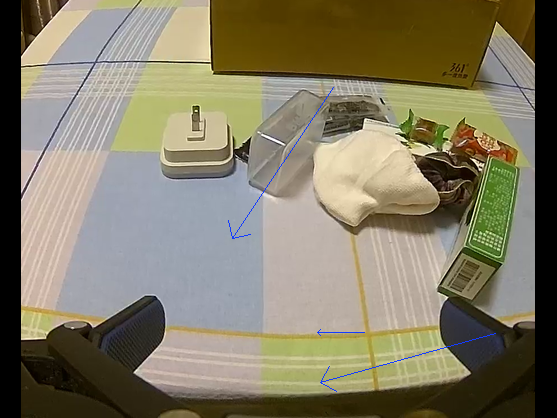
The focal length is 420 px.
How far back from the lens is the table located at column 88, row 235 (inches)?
12.3

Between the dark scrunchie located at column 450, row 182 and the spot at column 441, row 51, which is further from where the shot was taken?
spot at column 441, row 51

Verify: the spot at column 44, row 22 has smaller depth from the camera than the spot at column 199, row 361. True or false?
False.

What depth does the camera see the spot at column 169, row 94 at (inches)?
17.7

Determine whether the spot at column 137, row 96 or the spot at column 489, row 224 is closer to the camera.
spot at column 489, row 224

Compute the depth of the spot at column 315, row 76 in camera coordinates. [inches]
19.4

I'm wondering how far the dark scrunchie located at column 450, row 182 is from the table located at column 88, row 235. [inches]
11.7

